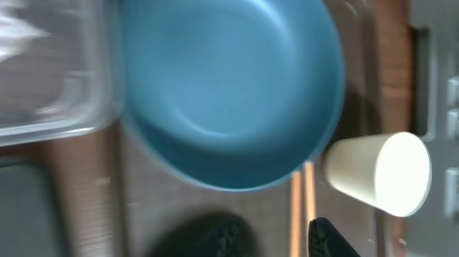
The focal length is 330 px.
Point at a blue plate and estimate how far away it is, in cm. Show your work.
Pixel: (233, 69)
Edge pixels: (123, 69), (342, 61)
Apparent span = sqrt((342 - 123)^2 + (69 - 61)^2) = 219 px
Actual span: about 19.2 cm
Distance = focal length * actual span / apparent span = 330 * 19.2 / 219 = 28.9 cm
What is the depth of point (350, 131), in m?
0.382
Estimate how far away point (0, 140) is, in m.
0.215
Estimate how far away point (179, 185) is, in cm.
27.8
